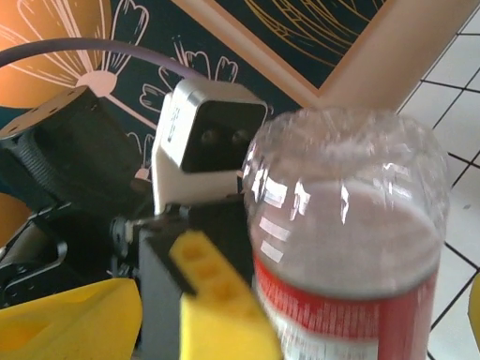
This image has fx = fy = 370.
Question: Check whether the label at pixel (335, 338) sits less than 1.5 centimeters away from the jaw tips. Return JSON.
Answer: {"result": false}

